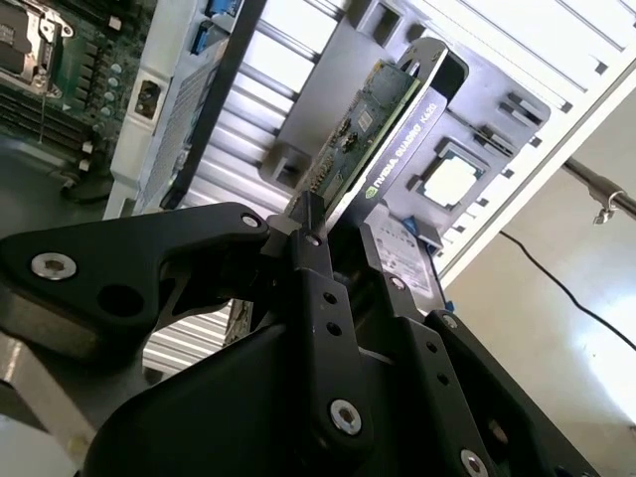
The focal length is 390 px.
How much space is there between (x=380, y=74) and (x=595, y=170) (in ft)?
4.91

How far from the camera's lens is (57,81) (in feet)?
1.12

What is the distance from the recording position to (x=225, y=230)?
0.327 feet

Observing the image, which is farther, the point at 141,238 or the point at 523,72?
the point at 523,72

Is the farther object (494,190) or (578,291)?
(578,291)

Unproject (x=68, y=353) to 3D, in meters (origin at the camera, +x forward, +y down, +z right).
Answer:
(0.063, 0.019, -0.040)

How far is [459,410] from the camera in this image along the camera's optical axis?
2.99 inches

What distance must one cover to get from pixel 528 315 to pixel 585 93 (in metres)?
1.57

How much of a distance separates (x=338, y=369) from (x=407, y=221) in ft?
1.23

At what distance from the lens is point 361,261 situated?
0.13 metres

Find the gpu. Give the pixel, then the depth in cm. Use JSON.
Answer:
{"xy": [371, 124], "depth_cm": 13.6}

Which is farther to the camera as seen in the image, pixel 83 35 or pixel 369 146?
pixel 83 35

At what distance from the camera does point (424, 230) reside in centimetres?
41.8

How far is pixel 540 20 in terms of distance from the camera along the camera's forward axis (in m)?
0.34

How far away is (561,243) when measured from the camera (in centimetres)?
149.1

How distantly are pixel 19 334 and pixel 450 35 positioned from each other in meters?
0.38

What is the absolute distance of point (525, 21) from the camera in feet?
1.10

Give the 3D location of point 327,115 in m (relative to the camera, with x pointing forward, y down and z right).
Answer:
(0.376, -0.117, 0.010)
